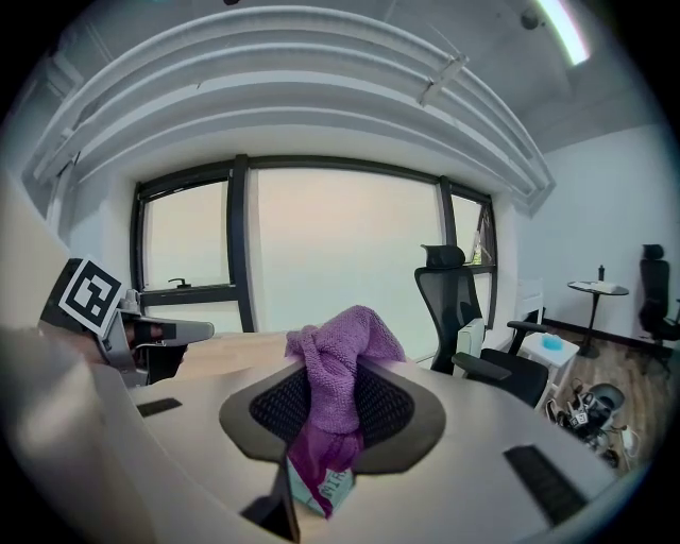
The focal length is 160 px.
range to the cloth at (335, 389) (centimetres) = 7.5
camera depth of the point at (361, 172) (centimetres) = 111.4
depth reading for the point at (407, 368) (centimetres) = 7.5
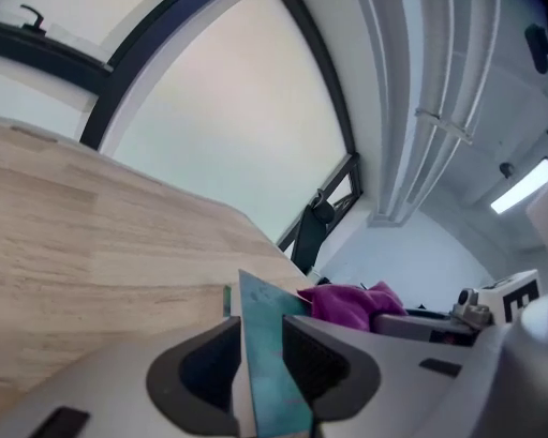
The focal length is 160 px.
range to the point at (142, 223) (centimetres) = 18.4
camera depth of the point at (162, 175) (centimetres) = 65.7
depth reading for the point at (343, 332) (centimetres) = 7.1
